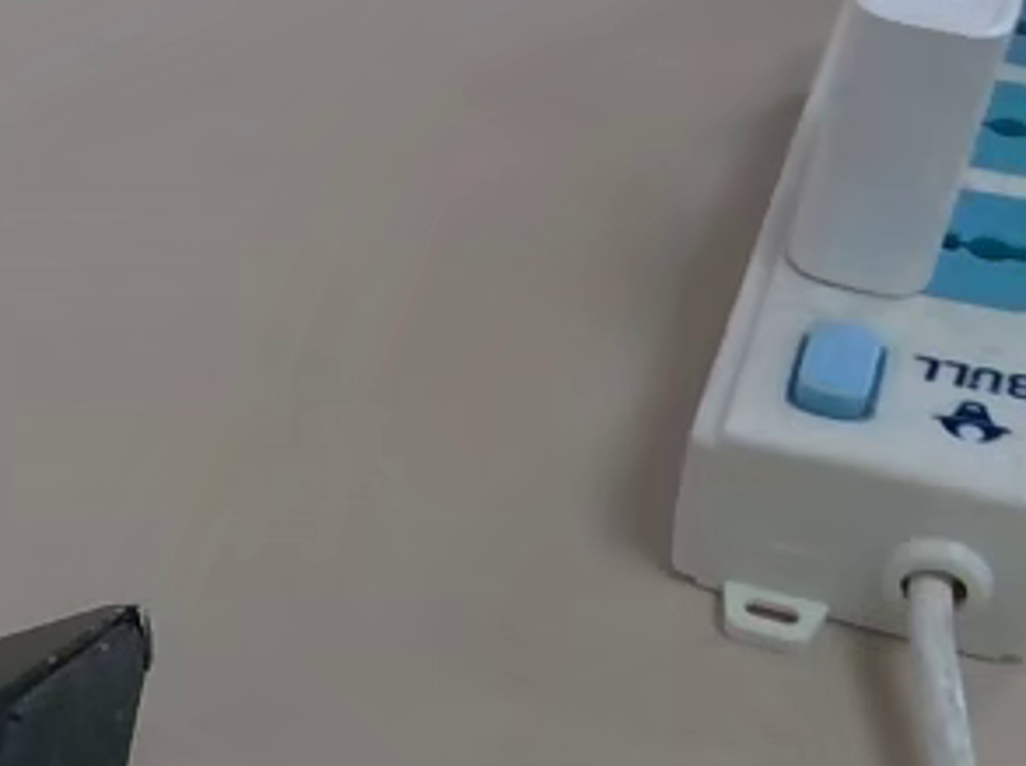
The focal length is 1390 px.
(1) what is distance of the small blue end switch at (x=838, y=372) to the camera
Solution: It's 19.7 centimeters away.
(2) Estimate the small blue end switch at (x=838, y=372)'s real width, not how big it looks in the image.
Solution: Somewhere near 1.2 centimeters.
